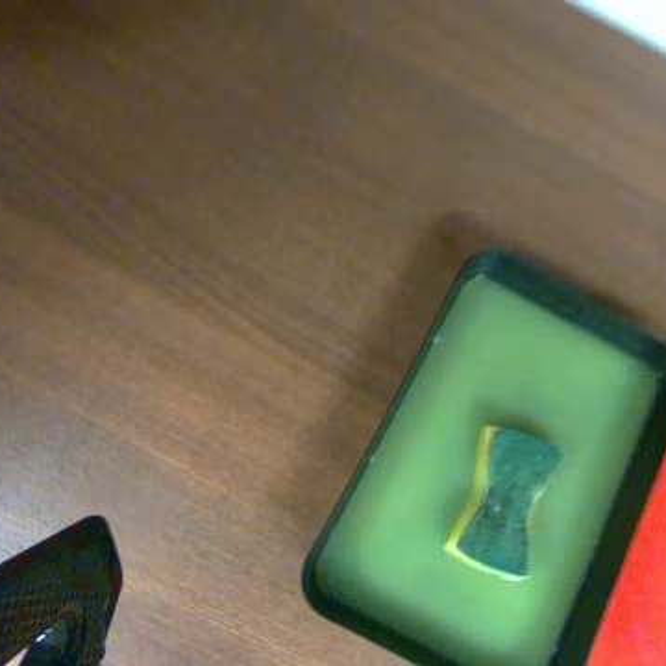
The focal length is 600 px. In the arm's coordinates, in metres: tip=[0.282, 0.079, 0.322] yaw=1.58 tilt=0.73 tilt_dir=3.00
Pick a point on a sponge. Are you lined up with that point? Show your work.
Sponge: pixel (487, 542)
Where the gripper would land if it went straight down: (350, 508)
Offset right in the picture: about 0.090 m
Offset up in the picture: about -0.021 m
Picture right, in the arm's axes = (cos(yaw), sin(yaw)) = (cos(1.58), sin(1.58)) = (-0.009, 1.000)
Picture up, in the arm's axes = (-sin(yaw), cos(yaw)) = (-1.000, -0.009)
Move = offset right * picture right + offset up * picture up = 0.090 * (-0.009, 1.000) + (-0.021) * (-1.000, -0.009) = (0.020, 0.090) m
New position = tip + move = (0.282, 0.079) + (0.020, 0.090) = (0.302, 0.169) m
Length of the move = sqrt(0.020^2 + 0.090^2) = 0.092 m
Lined up (within 0.02 m)? 0.092 >= 0.02, so no
